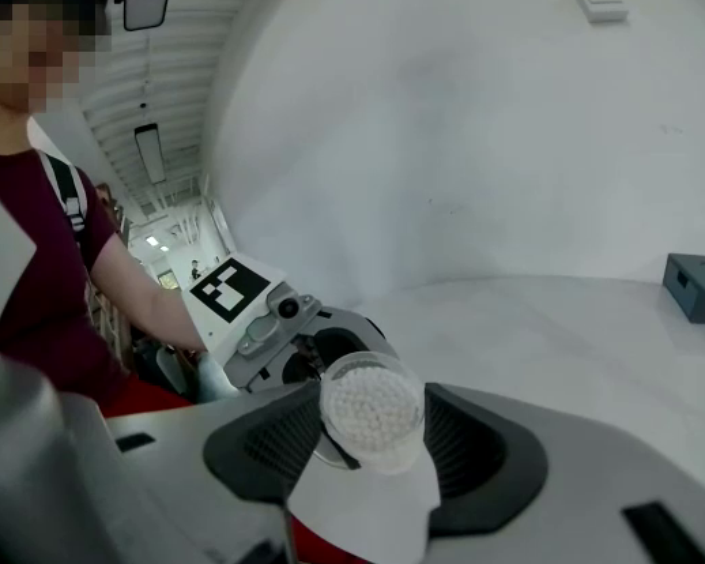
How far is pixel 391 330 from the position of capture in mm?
429

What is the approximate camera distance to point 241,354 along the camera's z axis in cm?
15.1

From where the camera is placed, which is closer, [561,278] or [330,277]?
[561,278]

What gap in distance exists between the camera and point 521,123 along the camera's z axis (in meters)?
0.27

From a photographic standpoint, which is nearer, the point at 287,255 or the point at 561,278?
the point at 561,278

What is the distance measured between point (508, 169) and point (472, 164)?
83 mm

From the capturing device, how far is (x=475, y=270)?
1.647ft

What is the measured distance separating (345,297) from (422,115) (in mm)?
845

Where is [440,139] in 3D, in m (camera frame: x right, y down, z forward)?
(0.209, -0.350, 0.416)

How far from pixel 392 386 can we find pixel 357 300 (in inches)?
34.95

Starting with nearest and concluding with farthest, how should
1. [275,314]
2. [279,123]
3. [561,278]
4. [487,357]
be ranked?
[275,314]
[487,357]
[561,278]
[279,123]

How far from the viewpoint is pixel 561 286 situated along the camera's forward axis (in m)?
0.31

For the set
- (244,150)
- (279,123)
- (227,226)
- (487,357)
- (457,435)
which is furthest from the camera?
(227,226)

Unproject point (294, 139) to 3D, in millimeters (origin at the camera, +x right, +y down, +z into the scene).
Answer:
(-265, -625, 792)

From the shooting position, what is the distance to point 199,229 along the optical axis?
12.198 feet

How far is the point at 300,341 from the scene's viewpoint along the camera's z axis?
6.87 inches

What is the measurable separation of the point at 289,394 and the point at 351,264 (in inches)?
32.20

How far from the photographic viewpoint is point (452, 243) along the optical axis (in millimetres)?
522

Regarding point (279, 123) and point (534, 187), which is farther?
point (279, 123)

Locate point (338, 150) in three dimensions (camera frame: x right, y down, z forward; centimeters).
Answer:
(-5.7, -46.6, 65.8)

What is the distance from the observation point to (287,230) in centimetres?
120.1

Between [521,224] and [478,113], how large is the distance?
268 millimetres

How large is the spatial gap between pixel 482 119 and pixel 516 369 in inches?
19.52
